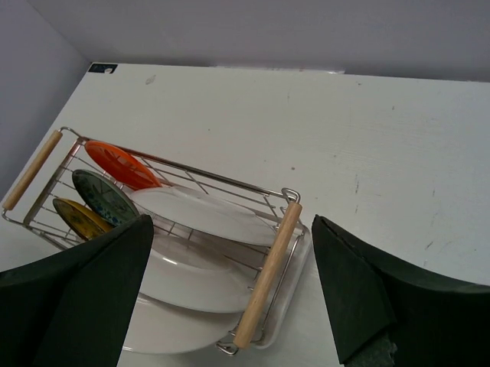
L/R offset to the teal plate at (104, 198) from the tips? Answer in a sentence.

In the left-right direction, the teal plate at (104, 198) is displaced from the claw by 23.5 centimetres to the left.

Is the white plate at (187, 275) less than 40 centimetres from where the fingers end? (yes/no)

Yes

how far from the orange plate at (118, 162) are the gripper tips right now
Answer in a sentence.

The orange plate at (118, 162) lies roughly 35.2 centimetres from the fingertips.

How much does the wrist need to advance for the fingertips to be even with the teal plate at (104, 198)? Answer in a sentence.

The approach depth from the fingertips to the teal plate at (104, 198) is about 22.4 centimetres.

